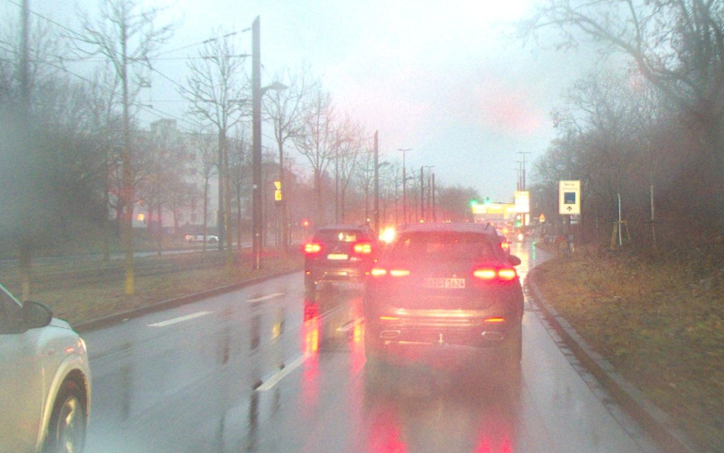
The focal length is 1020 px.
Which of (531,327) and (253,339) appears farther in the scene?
(253,339)

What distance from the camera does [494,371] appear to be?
35.6 feet

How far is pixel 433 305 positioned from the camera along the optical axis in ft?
35.9

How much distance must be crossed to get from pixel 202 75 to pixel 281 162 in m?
16.3

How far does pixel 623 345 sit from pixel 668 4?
12.8 metres

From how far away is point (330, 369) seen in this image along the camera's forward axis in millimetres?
11113

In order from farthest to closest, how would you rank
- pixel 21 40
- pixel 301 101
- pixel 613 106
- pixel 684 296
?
pixel 613 106
pixel 301 101
pixel 21 40
pixel 684 296

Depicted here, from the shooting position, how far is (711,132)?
2110 centimetres

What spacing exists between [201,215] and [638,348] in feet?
119

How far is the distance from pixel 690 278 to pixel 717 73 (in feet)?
16.7

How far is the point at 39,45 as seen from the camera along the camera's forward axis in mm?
42260

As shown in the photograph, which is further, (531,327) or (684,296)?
(684,296)

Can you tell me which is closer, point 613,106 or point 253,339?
point 253,339

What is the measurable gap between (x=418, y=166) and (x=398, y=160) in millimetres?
242

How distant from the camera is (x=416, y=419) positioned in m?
10.9

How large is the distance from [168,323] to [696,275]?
39.7ft

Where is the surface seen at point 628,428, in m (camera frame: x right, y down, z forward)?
(2.14, 1.54, 8.03)

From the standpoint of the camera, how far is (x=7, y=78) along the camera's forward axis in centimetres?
4160

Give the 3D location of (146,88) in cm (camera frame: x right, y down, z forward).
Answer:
(-451, -277, 2186)

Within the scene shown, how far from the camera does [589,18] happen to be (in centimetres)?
2195

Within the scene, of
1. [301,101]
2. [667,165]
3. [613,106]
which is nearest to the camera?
[667,165]

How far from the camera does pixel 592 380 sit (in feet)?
34.5

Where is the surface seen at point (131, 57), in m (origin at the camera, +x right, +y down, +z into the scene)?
(-4.73, -3.31, 21.47)
